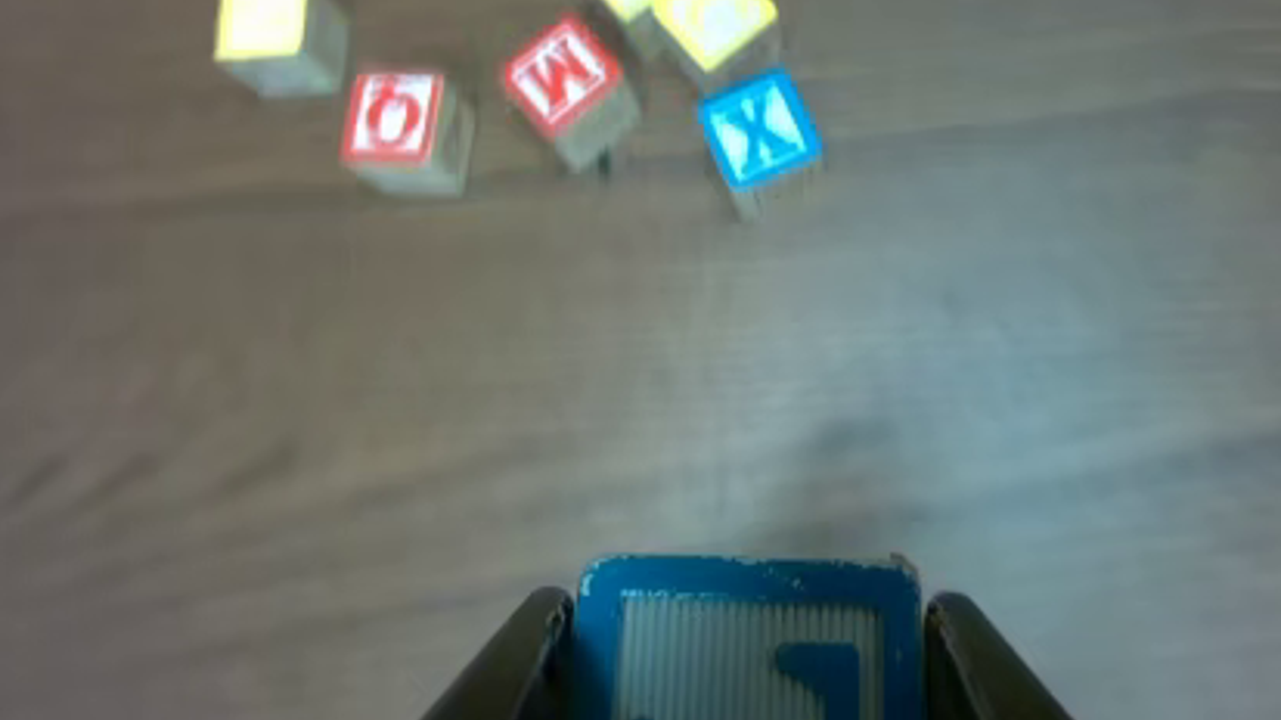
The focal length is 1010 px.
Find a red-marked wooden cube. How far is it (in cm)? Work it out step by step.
Pixel: (572, 94)
Edge pixels: (531, 41), (616, 144)
Apparent span = sqrt((616 - 531)**2 + (144 - 41)**2) = 134 px
Real span ~ 4.2 cm
Distance = focal length * real span / apparent span = 1010 * 4.2 / 134 = 31.7 cm
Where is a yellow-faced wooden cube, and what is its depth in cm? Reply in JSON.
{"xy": [280, 23], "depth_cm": 33.0}
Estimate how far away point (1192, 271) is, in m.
0.306
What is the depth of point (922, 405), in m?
0.306
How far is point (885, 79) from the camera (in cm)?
33.3
